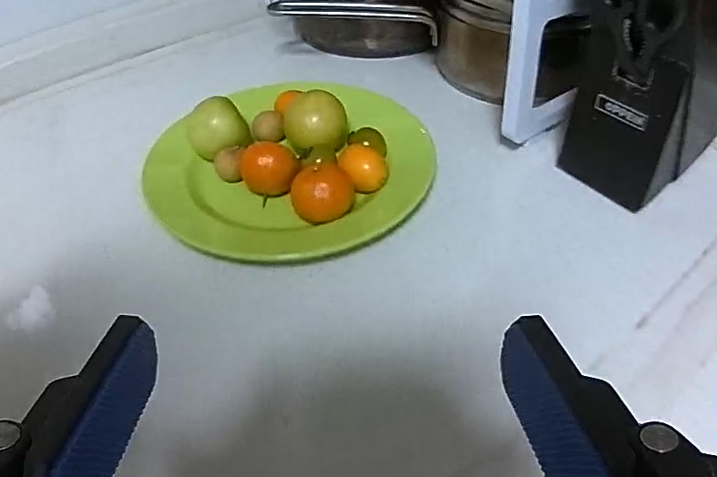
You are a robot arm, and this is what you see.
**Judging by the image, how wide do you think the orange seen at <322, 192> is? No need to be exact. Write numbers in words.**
Forty-one millimetres.

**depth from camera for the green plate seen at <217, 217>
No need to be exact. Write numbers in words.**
Three hundred eighty-four millimetres.

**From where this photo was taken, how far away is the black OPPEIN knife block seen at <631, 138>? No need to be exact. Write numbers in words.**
Three hundred fifty-seven millimetres.

